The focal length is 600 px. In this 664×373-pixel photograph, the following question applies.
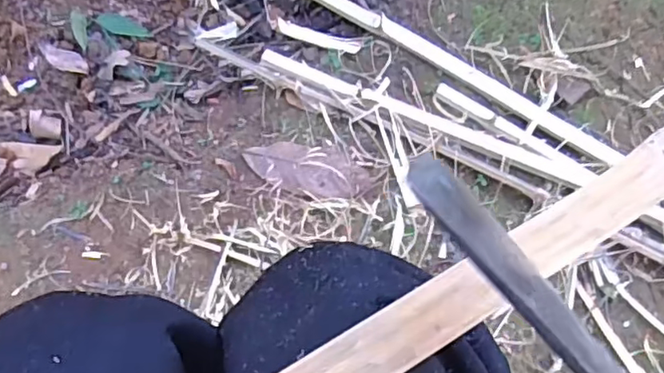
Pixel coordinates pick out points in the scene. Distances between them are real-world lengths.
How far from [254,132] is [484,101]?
0.349 meters

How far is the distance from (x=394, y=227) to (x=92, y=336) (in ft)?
1.877

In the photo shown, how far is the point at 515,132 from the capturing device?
0.879 m

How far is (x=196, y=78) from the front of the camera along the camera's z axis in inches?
38.79

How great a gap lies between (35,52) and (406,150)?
2.006ft

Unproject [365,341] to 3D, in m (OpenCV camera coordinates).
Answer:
(0.015, 0.068, 0.265)

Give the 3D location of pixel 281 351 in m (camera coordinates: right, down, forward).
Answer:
(-0.023, 0.075, 0.274)

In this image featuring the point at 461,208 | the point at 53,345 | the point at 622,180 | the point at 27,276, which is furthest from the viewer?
the point at 27,276

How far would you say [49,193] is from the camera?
875 millimetres

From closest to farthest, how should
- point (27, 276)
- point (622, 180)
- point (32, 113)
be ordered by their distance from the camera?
point (622, 180) < point (27, 276) < point (32, 113)

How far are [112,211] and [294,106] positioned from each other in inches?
12.06

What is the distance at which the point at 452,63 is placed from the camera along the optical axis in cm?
93.7

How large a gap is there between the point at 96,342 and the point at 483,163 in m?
0.666

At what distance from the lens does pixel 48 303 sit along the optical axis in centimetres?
28.7

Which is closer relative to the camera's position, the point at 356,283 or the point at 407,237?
the point at 356,283

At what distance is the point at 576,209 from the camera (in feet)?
0.974

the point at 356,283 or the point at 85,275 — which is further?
the point at 85,275

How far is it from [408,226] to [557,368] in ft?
0.836

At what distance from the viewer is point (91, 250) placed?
0.804m

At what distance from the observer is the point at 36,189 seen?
0.880m

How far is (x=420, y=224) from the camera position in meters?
0.804

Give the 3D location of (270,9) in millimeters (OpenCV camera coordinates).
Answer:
(-106, -304, 1032)

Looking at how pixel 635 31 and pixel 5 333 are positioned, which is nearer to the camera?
pixel 5 333
